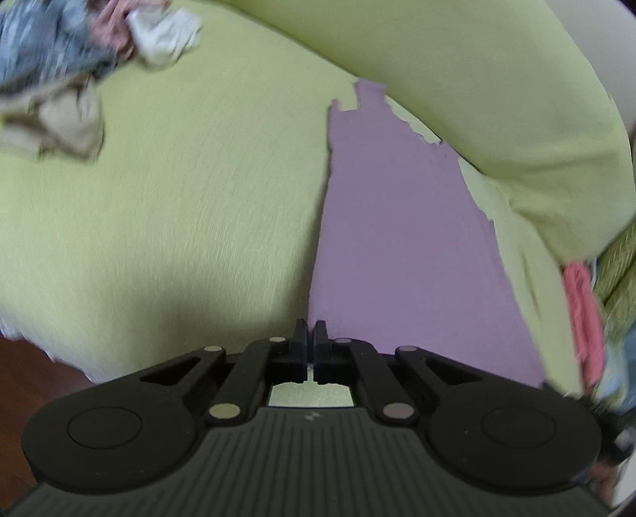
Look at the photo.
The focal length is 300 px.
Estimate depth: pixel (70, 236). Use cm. 16.1 cm
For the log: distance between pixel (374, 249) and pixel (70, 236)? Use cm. 26.4 cm
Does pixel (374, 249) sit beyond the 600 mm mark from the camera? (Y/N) N
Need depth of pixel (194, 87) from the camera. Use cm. 28.7 cm
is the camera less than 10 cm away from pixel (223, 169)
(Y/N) N
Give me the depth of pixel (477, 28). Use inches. 14.2 in
